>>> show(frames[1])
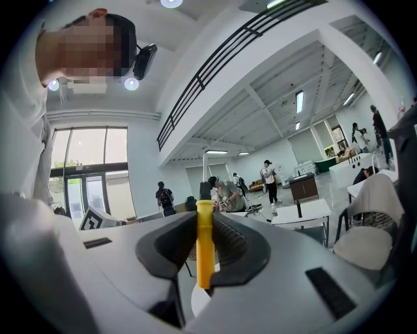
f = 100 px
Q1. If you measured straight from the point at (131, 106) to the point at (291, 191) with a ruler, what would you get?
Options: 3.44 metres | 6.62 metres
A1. 6.62 metres

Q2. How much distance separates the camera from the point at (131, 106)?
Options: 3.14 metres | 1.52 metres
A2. 3.14 metres

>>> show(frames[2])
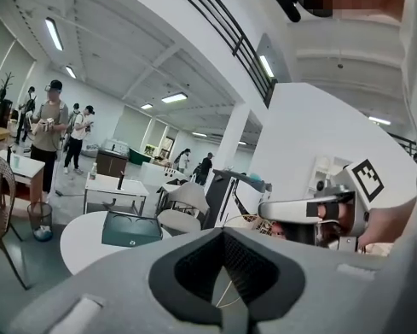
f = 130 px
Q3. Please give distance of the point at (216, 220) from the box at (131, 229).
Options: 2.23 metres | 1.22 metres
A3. 1.22 metres

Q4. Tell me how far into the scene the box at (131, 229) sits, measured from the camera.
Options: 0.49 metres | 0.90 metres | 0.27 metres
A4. 0.49 metres

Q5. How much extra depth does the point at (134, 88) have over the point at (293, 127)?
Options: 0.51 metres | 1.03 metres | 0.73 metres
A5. 1.03 metres

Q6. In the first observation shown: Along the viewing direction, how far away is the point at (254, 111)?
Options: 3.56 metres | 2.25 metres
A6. 2.25 metres

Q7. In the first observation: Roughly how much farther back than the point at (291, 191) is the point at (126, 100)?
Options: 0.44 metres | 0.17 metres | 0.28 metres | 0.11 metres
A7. 0.44 metres

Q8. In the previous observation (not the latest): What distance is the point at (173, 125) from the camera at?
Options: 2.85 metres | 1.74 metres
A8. 2.85 metres

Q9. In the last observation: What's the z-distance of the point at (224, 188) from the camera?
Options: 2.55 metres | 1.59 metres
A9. 1.59 metres

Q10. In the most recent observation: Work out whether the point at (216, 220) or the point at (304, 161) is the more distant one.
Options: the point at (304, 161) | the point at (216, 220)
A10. the point at (304, 161)

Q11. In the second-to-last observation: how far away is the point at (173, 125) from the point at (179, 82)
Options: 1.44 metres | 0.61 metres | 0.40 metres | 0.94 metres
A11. 1.44 metres

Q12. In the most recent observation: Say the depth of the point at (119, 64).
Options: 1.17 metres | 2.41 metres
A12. 2.41 metres

